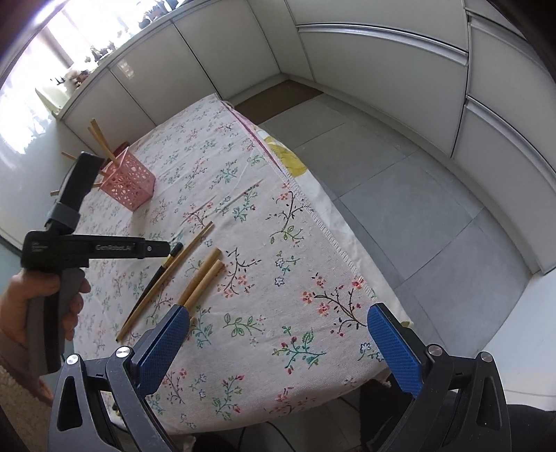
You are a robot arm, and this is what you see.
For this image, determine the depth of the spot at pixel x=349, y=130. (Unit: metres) Somewhere near 0.709 metres.
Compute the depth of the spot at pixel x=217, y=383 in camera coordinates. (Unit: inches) Estimated at 6.7 inches.
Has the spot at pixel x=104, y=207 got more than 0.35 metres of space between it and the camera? Yes.
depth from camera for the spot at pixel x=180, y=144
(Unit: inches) Roughly 16.7 inches from the viewpoint.
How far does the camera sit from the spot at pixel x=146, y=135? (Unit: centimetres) Roughly 55.7 centimetres.
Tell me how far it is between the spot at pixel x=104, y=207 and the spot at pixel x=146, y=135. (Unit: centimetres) Estimated: 28.8 centimetres.
